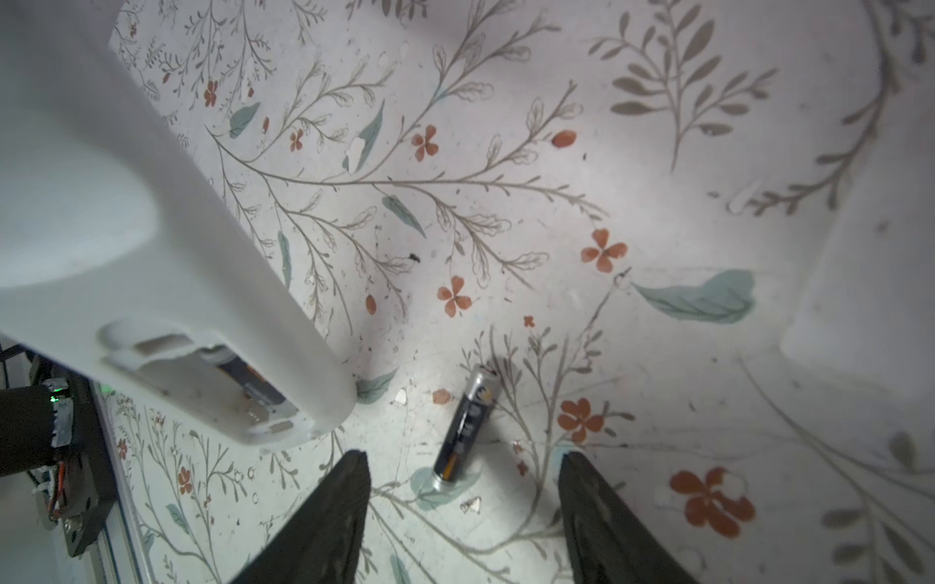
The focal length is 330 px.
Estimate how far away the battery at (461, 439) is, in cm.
11.8
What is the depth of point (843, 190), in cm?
7.9
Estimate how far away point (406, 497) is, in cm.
12.8
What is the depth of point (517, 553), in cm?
10.7
